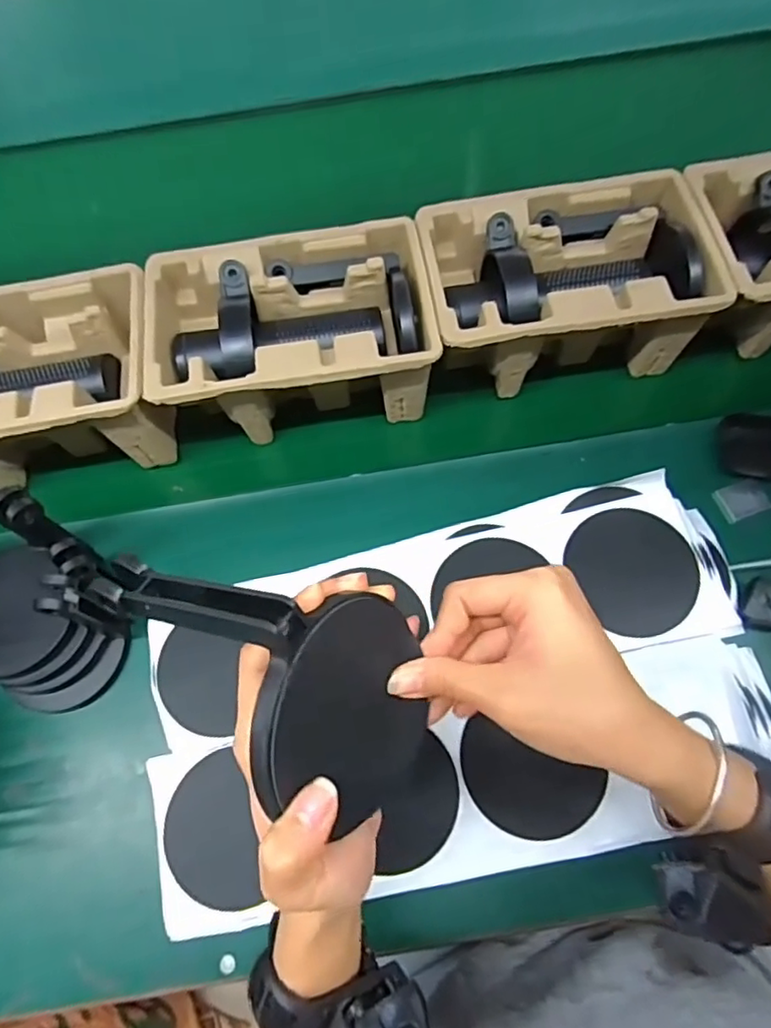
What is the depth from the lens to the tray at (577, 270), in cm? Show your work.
Opposite edges: (433, 306), (724, 261)
Actual size across the view ≈ 25.2 cm
Size in pixels = √((724 - 433)² + (306 - 261)²) = 294 px
Focal length ≈ 600 px
Distance from the camera = focal length · actual size / size in pixels = 600 · 25.2 / 294 = 51.4 cm
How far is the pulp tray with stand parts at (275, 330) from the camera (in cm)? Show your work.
Opposite edges: (143, 332), (439, 332)
Actual size across the view ≈ 25.2 cm
Size in pixels = 439 - 143 = 296 px
Distance from the camera = focal length · actual size / size in pixels = 600 · 25.2 / 296 = 51.1 cm
